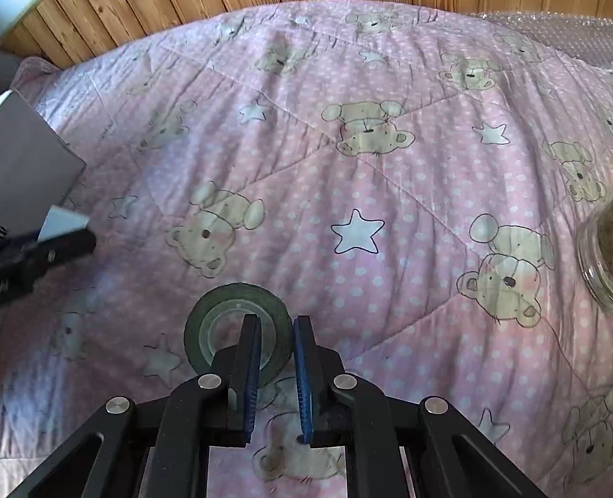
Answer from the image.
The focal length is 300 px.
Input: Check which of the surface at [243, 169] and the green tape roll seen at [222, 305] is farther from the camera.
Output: the surface at [243, 169]
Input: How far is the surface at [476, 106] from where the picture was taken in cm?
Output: 18.6 cm
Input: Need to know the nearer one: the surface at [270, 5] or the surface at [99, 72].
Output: the surface at [270, 5]
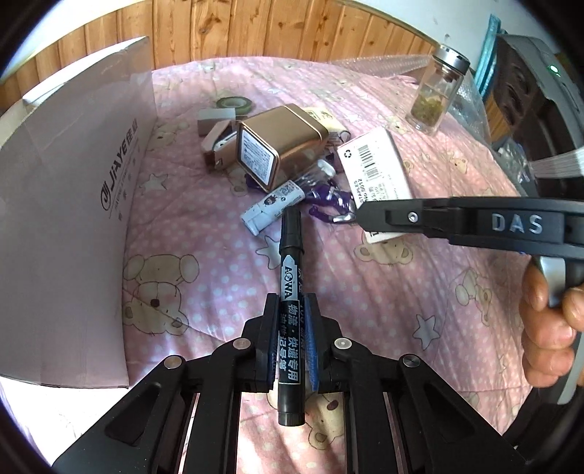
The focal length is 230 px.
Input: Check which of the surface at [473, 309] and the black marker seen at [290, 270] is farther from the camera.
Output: the surface at [473, 309]
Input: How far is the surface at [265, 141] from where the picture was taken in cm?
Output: 13.8 cm
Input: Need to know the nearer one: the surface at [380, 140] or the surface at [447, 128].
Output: the surface at [380, 140]
